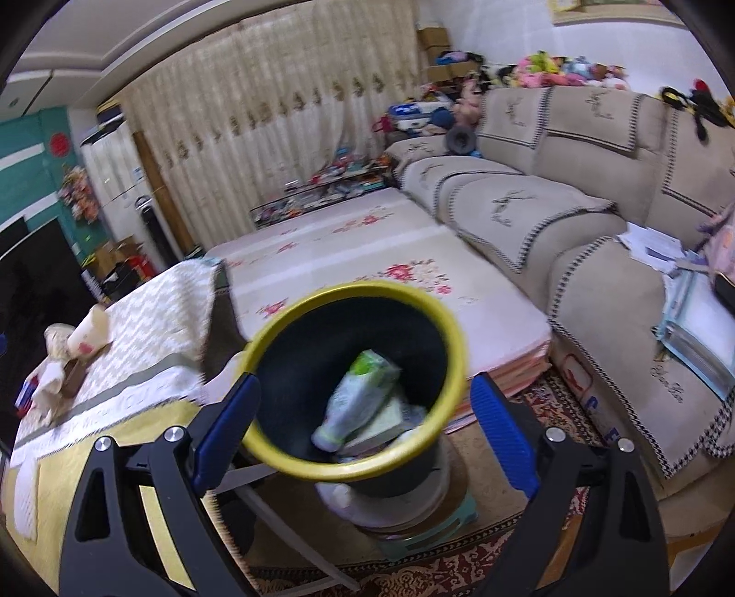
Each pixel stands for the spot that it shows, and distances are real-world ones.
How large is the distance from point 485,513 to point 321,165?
9.341 ft

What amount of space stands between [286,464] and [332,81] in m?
2.855

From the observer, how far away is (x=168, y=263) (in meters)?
2.065

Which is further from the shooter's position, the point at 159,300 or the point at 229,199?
the point at 229,199

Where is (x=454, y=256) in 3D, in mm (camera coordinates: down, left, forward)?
(-198, -405, 1215)

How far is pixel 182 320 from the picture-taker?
0.987 feet

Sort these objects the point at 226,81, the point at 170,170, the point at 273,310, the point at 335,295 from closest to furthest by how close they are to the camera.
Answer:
the point at 335,295 < the point at 273,310 < the point at 226,81 < the point at 170,170

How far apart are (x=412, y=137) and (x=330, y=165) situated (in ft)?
3.043

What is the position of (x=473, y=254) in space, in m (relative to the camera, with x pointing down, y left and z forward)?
(-0.208, -0.492, 1.193)

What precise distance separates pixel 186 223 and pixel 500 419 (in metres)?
3.152

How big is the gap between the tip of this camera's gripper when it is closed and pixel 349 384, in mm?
226

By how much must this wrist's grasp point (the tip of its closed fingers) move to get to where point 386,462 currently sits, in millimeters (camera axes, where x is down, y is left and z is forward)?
(74, -14, 42)

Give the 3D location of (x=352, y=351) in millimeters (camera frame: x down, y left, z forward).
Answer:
(68, 16, 379)

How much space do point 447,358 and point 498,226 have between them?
0.849 metres

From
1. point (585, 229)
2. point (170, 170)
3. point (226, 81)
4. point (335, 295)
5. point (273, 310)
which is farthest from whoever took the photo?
point (170, 170)

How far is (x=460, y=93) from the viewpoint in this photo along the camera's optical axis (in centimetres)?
176.8

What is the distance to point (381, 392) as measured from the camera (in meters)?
0.344

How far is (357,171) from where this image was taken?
7.564 ft

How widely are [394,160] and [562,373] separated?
1875 mm

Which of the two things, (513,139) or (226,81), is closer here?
(513,139)

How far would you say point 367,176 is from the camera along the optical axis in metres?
2.354

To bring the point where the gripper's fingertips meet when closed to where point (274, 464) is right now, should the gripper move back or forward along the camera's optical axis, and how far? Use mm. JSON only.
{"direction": "forward", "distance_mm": 54}

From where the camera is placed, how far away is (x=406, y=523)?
325 millimetres

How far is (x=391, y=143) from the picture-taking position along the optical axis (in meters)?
2.031

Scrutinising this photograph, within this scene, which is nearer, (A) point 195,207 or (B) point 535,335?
(B) point 535,335

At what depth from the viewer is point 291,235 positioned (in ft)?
6.417

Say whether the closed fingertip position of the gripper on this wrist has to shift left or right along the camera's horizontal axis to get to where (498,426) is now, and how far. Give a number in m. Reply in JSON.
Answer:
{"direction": "right", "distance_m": 0.044}
